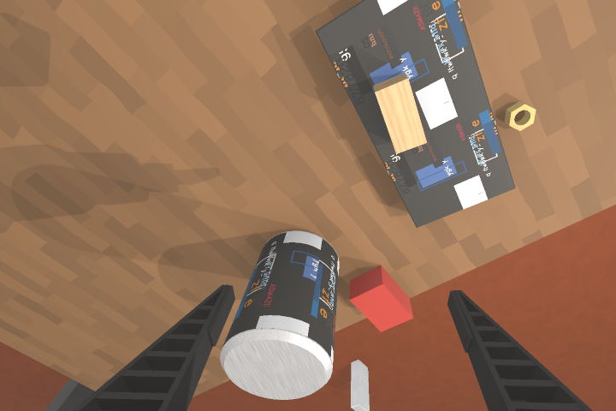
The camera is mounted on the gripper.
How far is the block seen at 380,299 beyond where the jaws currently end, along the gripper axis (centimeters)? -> approximately 13.0 cm
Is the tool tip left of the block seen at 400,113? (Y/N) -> Y
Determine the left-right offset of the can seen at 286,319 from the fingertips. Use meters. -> left by 0.035 m
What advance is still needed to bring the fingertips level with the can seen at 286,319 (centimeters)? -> approximately 5.7 cm
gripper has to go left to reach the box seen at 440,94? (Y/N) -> N
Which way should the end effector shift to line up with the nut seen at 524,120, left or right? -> right
